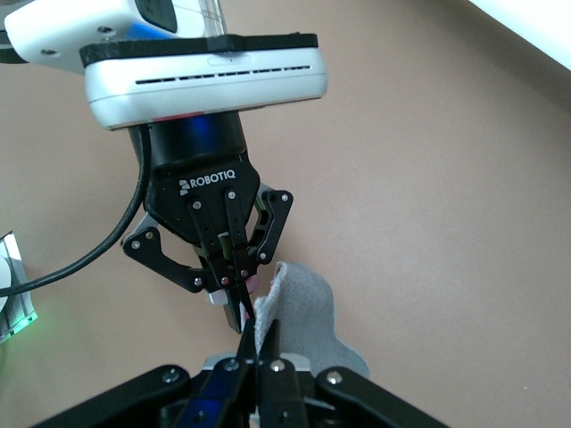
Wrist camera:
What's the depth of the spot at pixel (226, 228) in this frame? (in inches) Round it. 9 inches
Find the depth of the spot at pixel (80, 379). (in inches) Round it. 21 inches
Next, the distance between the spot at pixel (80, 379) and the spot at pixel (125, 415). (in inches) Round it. 22 inches
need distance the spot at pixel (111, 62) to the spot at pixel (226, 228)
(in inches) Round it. 5 inches
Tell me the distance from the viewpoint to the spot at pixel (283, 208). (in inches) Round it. 11 inches
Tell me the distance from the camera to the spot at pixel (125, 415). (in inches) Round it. 4 inches
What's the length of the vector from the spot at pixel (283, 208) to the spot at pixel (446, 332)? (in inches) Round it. 12 inches
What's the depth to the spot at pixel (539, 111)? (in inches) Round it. 20 inches
